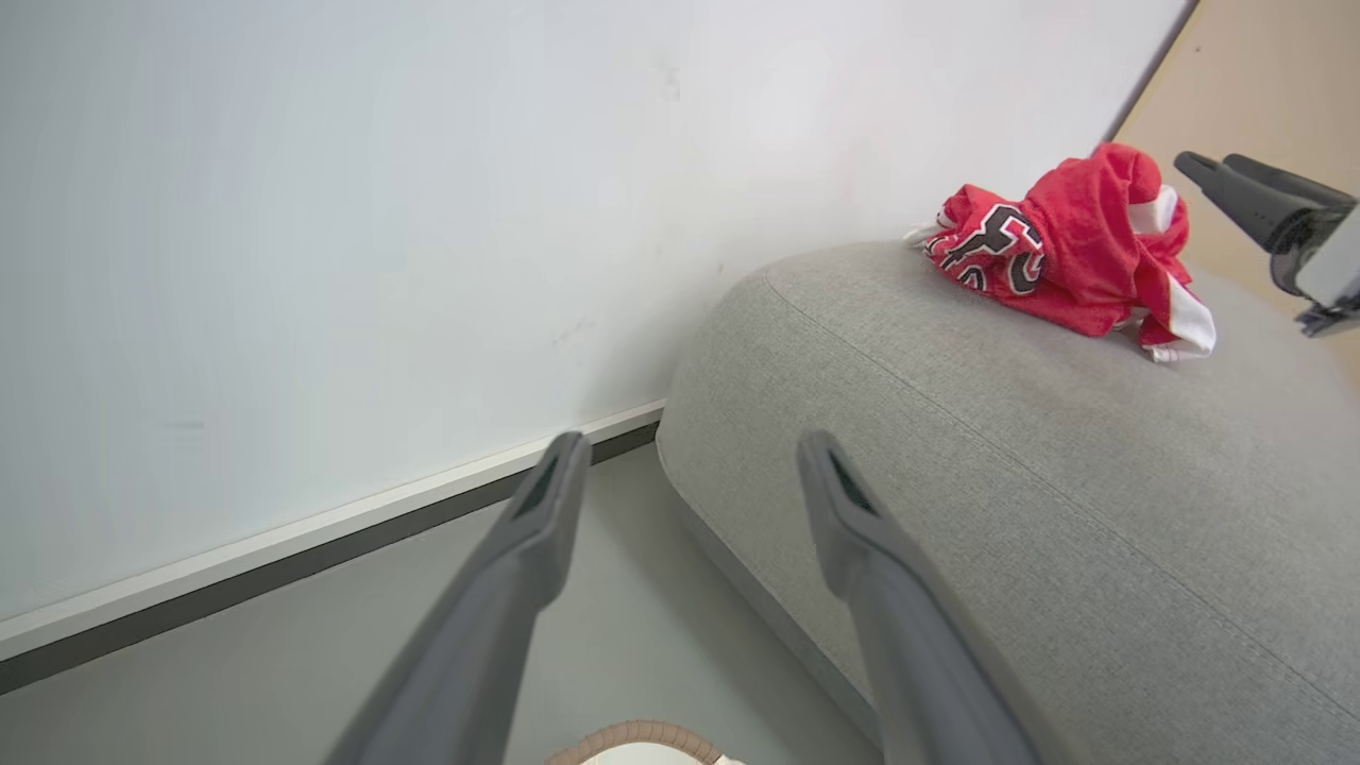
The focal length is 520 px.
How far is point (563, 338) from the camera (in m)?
0.51
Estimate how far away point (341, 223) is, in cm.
32.7
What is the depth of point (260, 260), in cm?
30.9
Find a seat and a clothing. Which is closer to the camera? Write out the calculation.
Seat: pixel (1009, 477), depth ≈ 31.3 cm
Clothing: pixel (1061, 251), depth ≈ 36.3 cm
Compare the depths: 31.3 < 36.3
Answer: seat
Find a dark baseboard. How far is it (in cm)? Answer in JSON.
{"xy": [321, 556], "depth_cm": 47.0}
